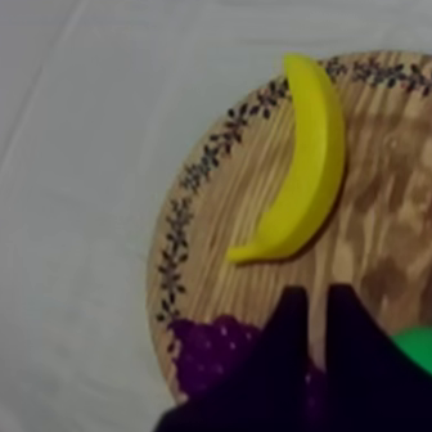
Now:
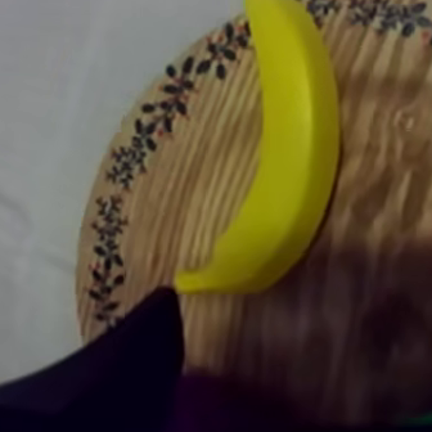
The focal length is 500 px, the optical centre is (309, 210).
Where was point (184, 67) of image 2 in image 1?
[240, 110]
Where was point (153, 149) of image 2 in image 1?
[216, 165]
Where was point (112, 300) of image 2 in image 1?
[176, 273]
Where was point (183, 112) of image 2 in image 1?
[239, 140]
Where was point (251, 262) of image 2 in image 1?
[283, 233]
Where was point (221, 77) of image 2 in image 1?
[266, 117]
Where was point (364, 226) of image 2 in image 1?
[362, 214]
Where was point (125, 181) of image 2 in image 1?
[194, 188]
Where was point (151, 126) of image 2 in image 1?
[215, 150]
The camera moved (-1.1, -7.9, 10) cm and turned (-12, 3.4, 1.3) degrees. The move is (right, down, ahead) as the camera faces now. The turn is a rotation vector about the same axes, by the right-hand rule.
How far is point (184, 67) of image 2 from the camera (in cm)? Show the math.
In image 1: (240, 110)
Lens distortion: too large to triangulate
Depth by eye ~ 27.0 cm
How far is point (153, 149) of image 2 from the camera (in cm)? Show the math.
In image 1: (216, 165)
Lens distortion: too large to triangulate
Depth by eye ~ 27.2 cm
